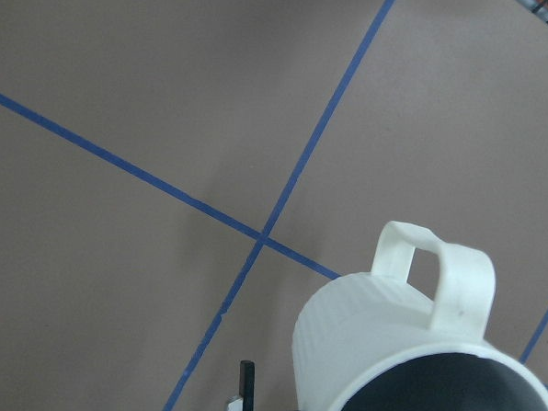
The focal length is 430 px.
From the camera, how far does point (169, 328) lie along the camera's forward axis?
1.648 ft

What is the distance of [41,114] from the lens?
46.3 cm

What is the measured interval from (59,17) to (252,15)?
0.20 m

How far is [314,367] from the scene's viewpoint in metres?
0.18

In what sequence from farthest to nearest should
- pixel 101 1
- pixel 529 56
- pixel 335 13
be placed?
1. pixel 529 56
2. pixel 335 13
3. pixel 101 1

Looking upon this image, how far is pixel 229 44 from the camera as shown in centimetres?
48.0

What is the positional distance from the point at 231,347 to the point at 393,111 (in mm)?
344

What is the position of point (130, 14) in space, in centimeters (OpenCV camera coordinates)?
(-15.5, -20.7, 46.4)

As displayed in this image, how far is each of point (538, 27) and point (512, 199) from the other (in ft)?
0.70

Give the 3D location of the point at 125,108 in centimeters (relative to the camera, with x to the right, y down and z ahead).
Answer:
(-16.3, -10.7, 47.3)

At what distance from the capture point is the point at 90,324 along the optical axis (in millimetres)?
490

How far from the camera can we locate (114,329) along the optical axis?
19.44 inches

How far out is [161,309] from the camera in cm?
49.9

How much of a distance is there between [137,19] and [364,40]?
256 mm

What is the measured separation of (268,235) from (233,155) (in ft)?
0.34

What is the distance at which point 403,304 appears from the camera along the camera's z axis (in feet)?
0.63

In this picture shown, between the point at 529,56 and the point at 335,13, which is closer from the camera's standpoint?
the point at 335,13

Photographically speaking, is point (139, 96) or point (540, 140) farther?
point (540, 140)

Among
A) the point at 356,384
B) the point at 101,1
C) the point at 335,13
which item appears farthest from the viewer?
the point at 335,13

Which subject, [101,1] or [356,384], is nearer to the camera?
[356,384]

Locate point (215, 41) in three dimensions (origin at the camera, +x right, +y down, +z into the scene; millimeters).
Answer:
(-65, -182, 478)

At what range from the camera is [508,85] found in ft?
1.73

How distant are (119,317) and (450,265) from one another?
0.42 meters
